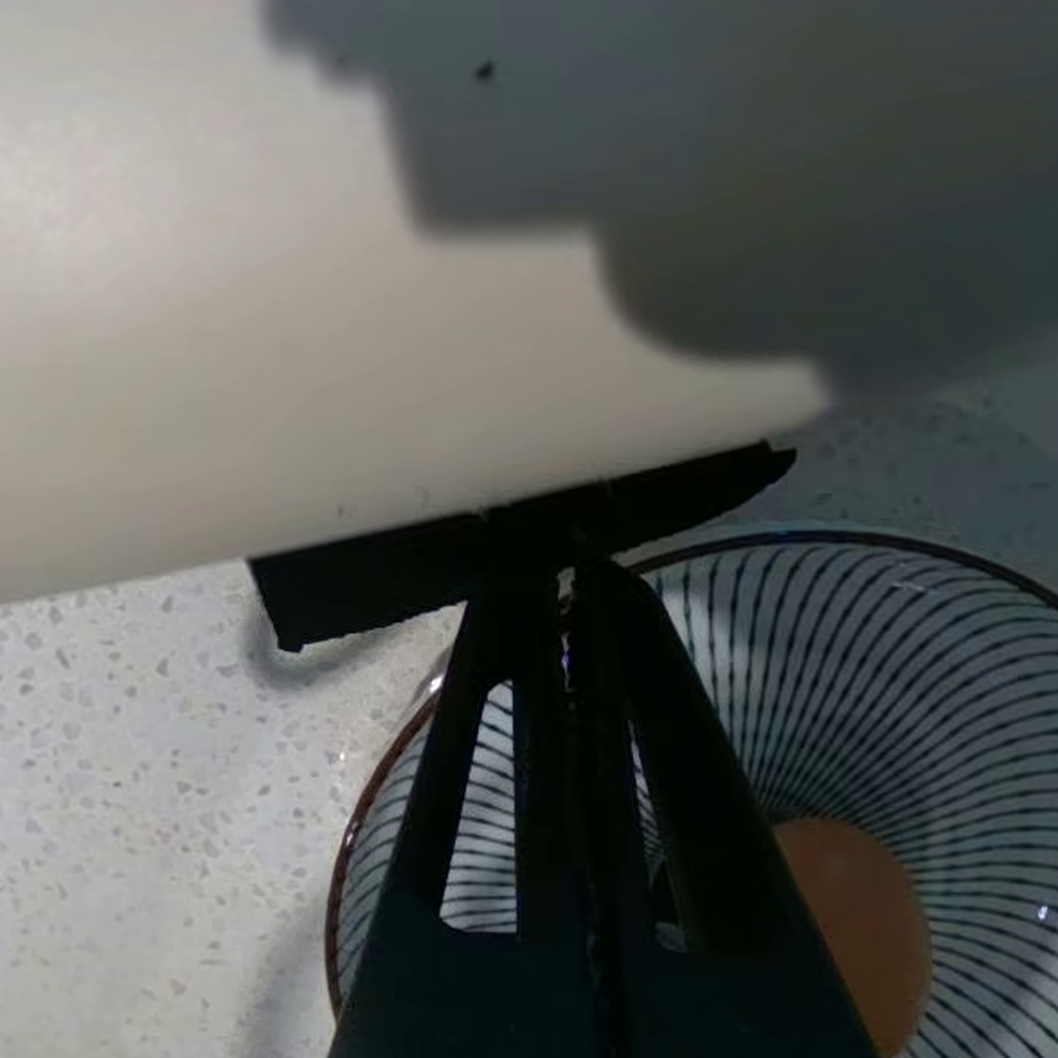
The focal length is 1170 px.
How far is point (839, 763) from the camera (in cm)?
25.3
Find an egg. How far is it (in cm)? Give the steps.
Location: (846, 869)
Opposite edges: (822, 820), (918, 1017)
Span in pixels = sqrt((918 - 822)**2 + (1017 - 820)**2) = 219 px
Physical span ~ 4.6 cm
Depth = focal length * physical span / span in pixels = 1170 * 4.6 / 219 = 24.6 cm
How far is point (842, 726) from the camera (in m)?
0.25
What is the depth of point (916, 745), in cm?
25.3
